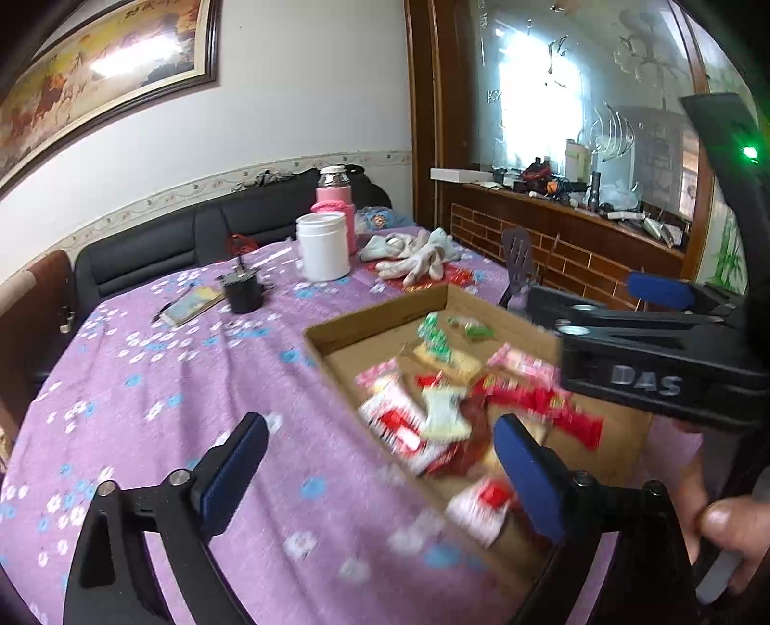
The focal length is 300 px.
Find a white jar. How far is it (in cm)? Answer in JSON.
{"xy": [322, 233], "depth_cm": 44.8}
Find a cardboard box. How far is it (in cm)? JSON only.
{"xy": [362, 339], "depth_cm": 34.6}
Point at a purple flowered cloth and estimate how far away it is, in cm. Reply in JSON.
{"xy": [330, 539], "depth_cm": 16.0}
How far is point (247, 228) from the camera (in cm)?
129.0
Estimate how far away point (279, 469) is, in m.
0.21
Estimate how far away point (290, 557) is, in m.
0.15
